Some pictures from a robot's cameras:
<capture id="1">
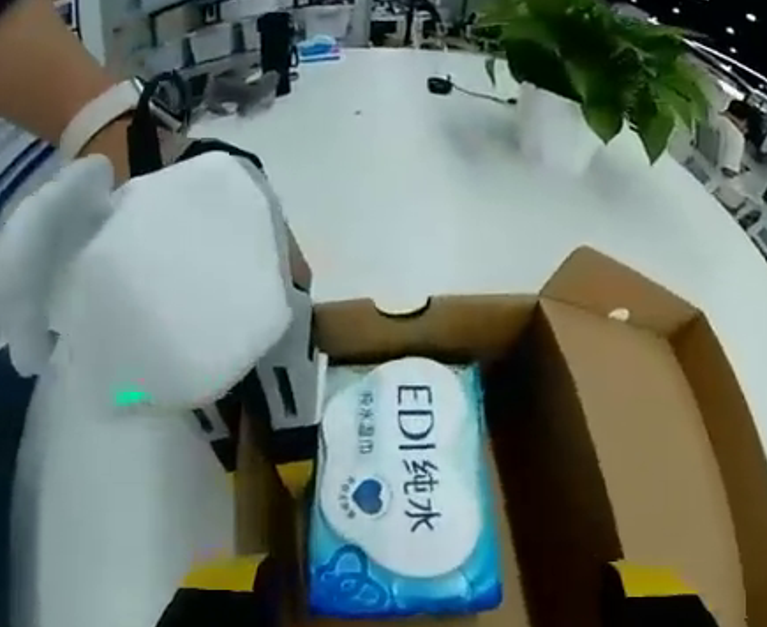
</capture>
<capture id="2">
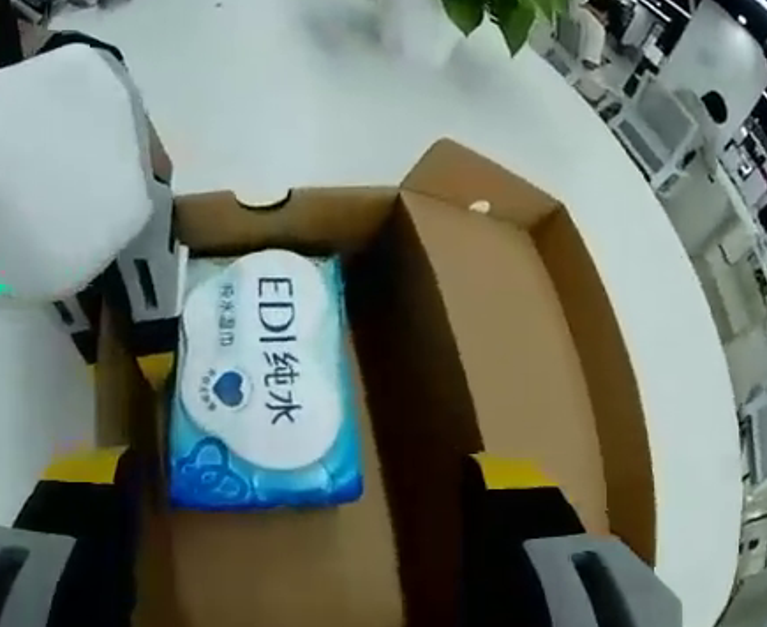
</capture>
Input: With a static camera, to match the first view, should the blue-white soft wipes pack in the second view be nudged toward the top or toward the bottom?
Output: toward the bottom
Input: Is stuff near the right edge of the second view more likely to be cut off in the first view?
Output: yes
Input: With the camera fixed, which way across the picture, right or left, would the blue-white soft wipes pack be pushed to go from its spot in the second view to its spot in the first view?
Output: right
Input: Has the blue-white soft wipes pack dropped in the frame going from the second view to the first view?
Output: yes
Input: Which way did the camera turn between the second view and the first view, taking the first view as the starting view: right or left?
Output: right
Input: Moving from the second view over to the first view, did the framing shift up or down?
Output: up
